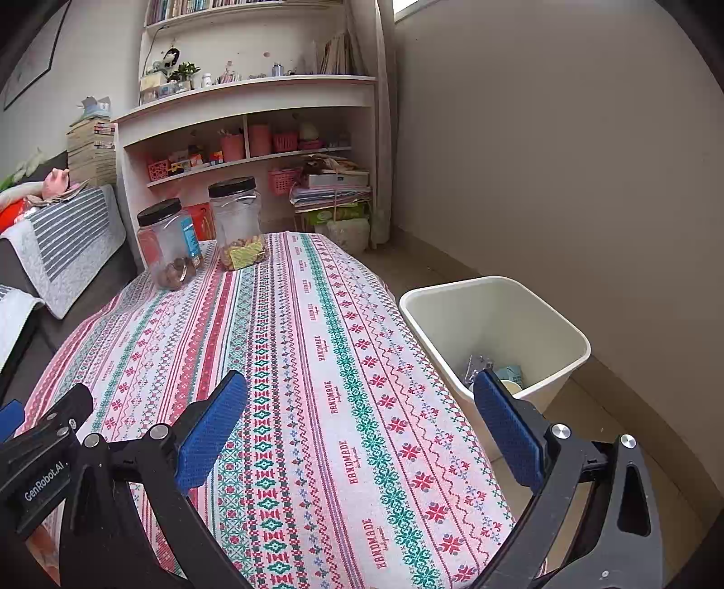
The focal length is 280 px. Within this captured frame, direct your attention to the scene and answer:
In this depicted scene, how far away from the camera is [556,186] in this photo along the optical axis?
0.49 m

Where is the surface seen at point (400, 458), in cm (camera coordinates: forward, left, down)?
(19.0, -2.9, 12.7)

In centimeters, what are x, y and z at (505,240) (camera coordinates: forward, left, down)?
(69.0, -39.5, -15.2)

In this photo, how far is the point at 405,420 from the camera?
0.724 ft

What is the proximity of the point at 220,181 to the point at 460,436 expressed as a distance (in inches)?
52.96

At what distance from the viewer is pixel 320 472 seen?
179 mm

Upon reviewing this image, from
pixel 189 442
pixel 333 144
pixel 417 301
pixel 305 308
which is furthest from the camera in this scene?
pixel 333 144

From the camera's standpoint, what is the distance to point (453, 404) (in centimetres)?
23.4

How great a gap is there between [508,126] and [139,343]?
902mm

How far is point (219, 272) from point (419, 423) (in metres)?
0.45

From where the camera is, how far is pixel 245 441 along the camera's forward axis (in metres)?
0.20

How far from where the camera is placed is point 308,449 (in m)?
0.20

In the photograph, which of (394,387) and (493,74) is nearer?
(394,387)

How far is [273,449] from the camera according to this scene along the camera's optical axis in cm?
19.7

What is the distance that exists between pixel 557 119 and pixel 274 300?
69.9 centimetres

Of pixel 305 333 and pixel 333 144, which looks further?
pixel 333 144

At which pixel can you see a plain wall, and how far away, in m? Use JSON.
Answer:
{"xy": [566, 159], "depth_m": 0.443}

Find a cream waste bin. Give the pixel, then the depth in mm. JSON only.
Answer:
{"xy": [561, 331], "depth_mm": 325}

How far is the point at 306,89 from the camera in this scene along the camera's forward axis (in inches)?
30.71
